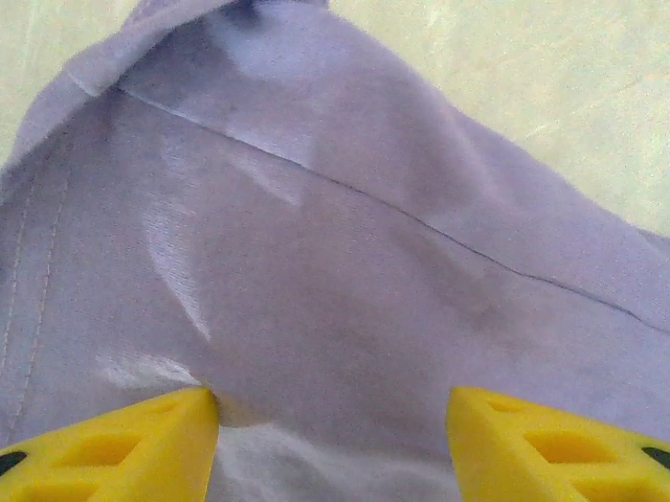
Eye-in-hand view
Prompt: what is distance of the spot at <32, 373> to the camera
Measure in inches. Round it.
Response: Around 4 inches

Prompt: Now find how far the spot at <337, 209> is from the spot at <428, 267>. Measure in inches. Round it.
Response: Around 1 inch

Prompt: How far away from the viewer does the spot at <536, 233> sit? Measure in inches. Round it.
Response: Around 4 inches

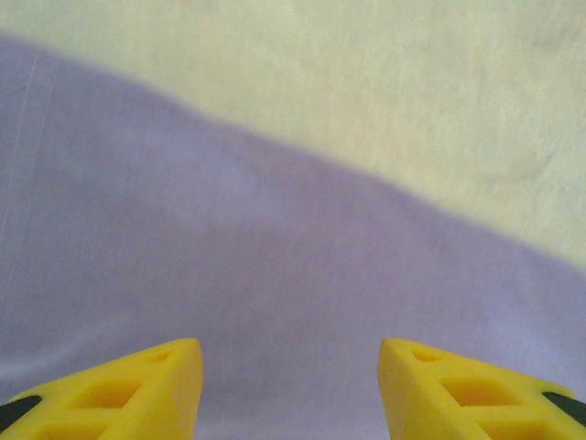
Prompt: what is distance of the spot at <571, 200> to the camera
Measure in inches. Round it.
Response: Around 9 inches

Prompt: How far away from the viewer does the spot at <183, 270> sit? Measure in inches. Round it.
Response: Around 6 inches

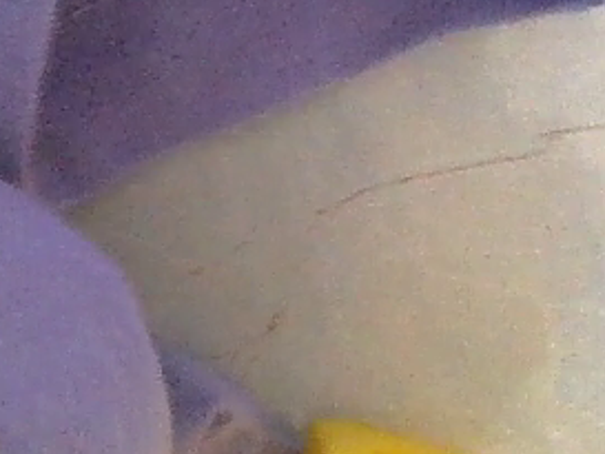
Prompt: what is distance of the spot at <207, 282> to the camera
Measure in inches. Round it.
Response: Around 3 inches

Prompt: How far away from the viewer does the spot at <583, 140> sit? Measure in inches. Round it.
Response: Around 3 inches

